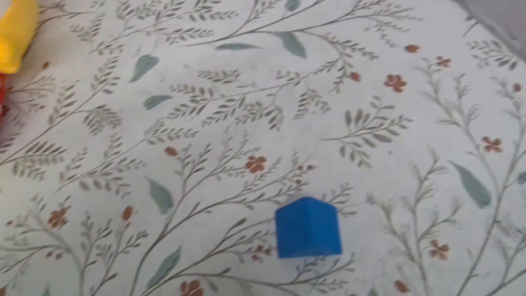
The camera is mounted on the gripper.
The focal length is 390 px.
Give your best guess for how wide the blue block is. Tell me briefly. 4.0 cm, roughly.
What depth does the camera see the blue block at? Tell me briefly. The camera is 23.3 cm from the blue block.
